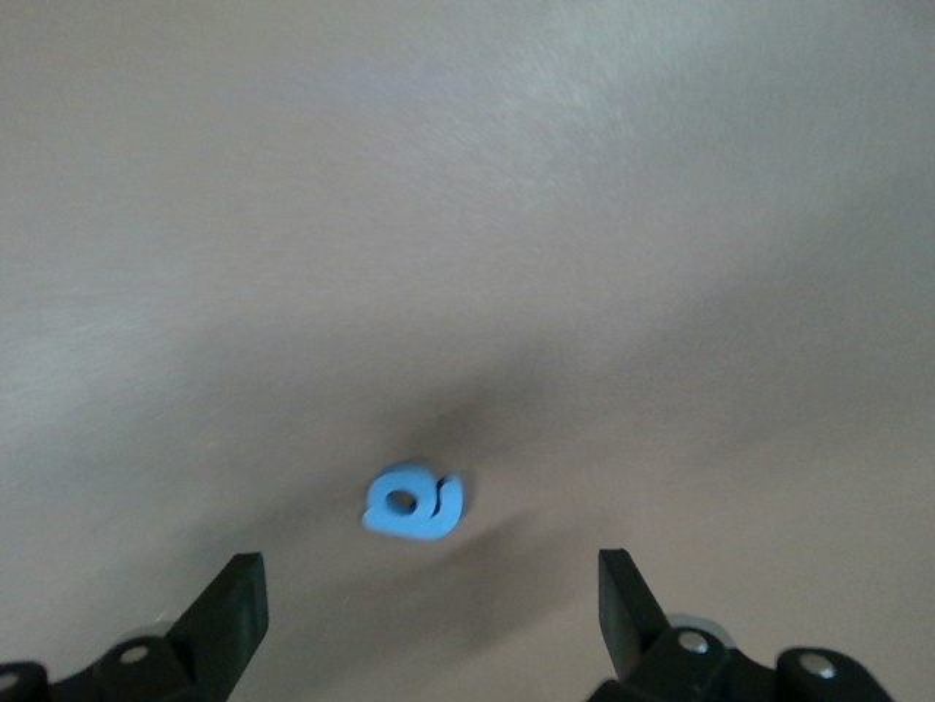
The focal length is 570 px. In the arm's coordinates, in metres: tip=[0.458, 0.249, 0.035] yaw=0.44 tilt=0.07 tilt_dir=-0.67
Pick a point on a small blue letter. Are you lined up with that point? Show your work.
Small blue letter: at (414, 503)
Spot straight below the gripper: (435, 503)
Offset right in the image ≈ -0.009 m
Offset up in the image ≈ -0.002 m
Image right, in the arm's axes = (cos(yaw), sin(yaw)) = (cos(0.44), sin(0.44)) = (0.905, 0.426)
Image up, in the arm's axes = (-sin(yaw), cos(yaw)) = (-0.426, 0.905)
Move = offset right × image right + offset up × image up = -0.009 × (0.905, 0.426) + (-0.002) × (-0.426, 0.905) = (-0.007, -0.006) m
New position = tip + move = (0.458, 0.249) + (-0.007, -0.006) = (0.451, 0.243) m
Length of the move = √((-0.007)² + (-0.006)²) = 0.009 m
Lined up (within 0.02 m)? 0.009 < 0.02, so yes
